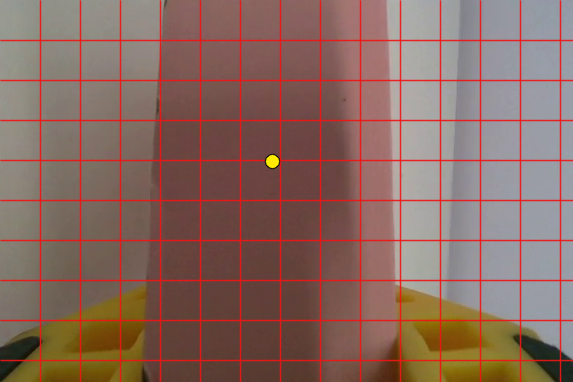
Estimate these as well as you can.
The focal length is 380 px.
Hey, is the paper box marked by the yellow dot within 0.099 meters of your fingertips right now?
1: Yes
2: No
1
